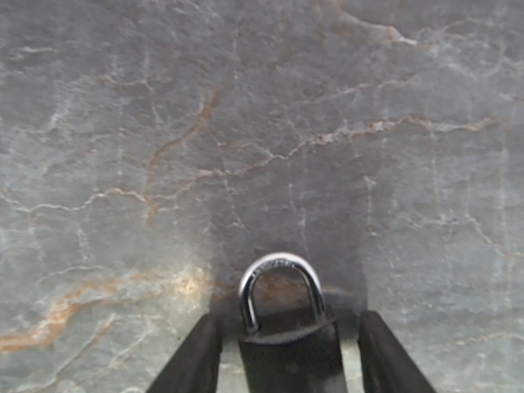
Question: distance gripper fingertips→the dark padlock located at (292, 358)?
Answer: 0.9 centimeters.

